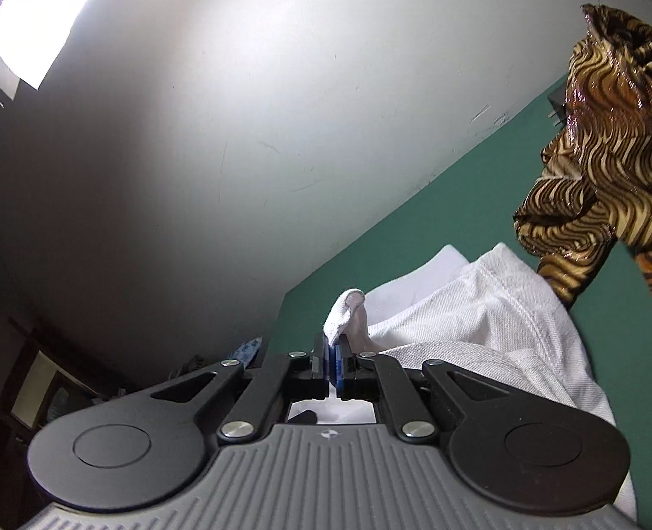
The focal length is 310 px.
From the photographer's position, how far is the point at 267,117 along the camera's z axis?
446mm

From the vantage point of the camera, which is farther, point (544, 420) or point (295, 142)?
point (295, 142)

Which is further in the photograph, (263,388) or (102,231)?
(102,231)

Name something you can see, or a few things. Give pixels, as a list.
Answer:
- white shirt (473,322)

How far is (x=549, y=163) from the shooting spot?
0.21 m

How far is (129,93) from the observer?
430 mm

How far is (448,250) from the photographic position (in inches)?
13.03

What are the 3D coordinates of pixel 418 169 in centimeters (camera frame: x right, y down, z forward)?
(14.8, -15.3, 46.4)

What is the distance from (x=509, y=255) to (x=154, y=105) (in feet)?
1.93

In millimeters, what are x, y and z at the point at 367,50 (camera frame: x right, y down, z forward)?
(56, -297, 351)

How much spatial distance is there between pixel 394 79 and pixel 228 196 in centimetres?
36.6

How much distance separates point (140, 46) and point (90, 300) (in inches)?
42.56

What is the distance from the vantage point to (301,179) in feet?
1.70

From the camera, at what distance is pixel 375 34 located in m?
0.33

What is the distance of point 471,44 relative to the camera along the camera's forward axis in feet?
1.02

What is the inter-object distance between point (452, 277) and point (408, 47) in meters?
0.31

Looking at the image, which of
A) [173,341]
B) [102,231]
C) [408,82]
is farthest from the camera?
[173,341]

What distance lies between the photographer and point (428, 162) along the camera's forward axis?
17.78 inches
